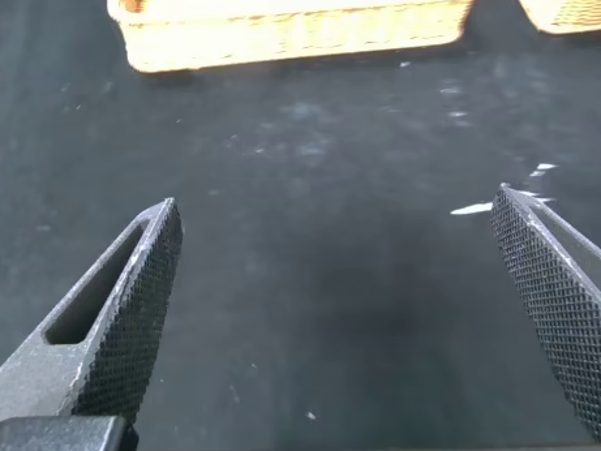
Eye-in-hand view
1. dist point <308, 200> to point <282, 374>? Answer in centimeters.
16.1 cm
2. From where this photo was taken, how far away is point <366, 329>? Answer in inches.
14.0 in
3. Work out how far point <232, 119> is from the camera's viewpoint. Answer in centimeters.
44.6 cm
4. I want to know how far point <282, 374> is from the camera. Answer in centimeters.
33.6 cm
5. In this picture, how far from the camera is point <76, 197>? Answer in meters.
0.397 m
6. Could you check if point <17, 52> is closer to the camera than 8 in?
No
